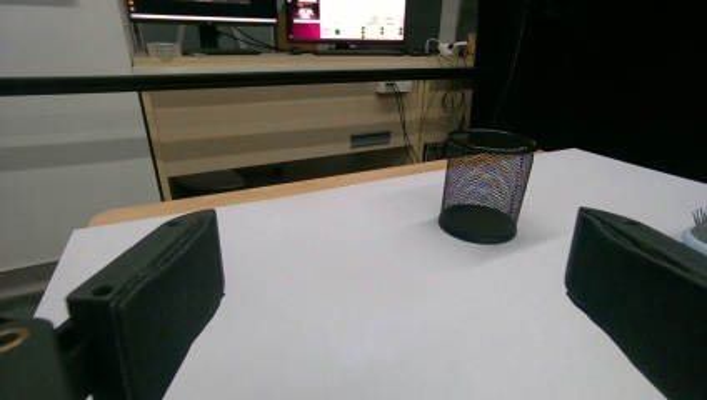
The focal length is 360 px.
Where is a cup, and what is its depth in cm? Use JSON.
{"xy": [489, 154], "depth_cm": 32.3}
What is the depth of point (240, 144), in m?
1.446
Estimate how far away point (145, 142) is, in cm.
125.6
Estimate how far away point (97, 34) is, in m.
1.090
